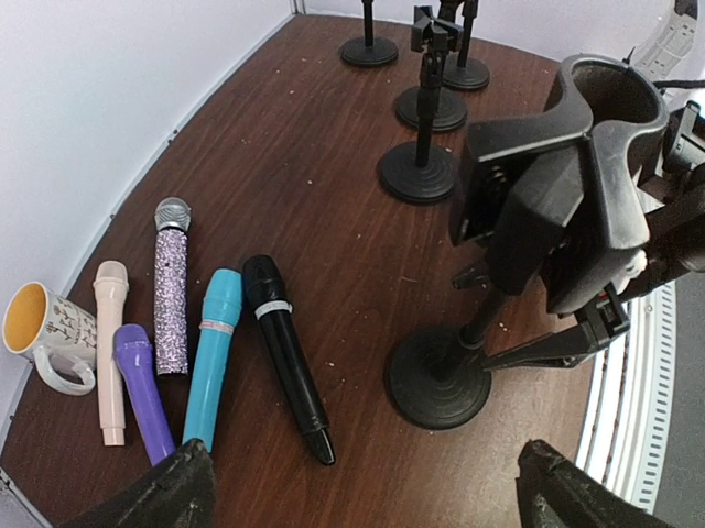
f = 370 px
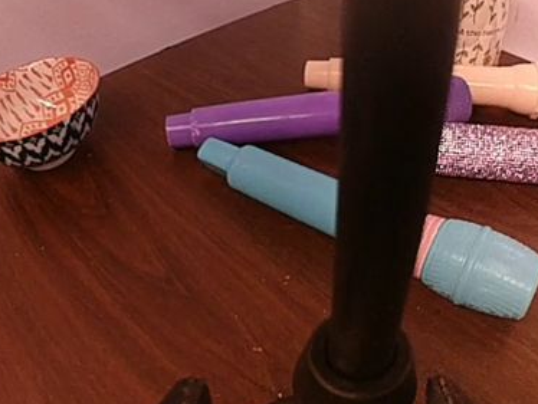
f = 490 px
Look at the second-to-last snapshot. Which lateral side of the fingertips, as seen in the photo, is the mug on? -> Left
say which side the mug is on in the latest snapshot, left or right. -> Right
